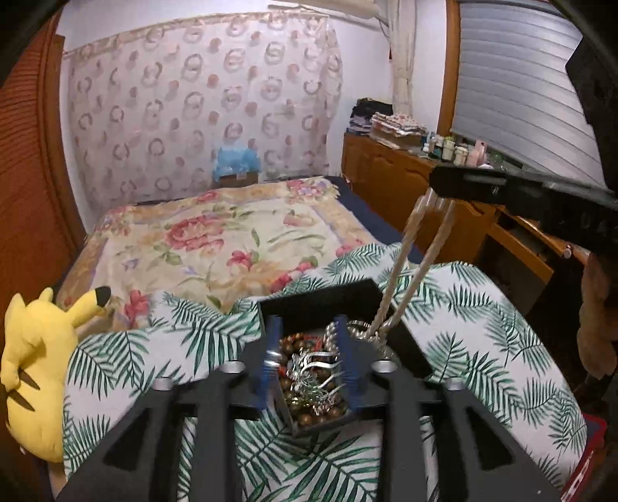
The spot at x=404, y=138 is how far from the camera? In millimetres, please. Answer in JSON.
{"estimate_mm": 1420}
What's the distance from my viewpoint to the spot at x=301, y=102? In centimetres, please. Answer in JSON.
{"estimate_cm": 163.4}
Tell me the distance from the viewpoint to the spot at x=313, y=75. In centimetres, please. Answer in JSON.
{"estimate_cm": 150.9}
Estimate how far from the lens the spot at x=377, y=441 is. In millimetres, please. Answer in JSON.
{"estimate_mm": 169}
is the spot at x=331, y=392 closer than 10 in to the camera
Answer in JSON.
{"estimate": true}
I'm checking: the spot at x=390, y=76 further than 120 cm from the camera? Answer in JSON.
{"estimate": true}
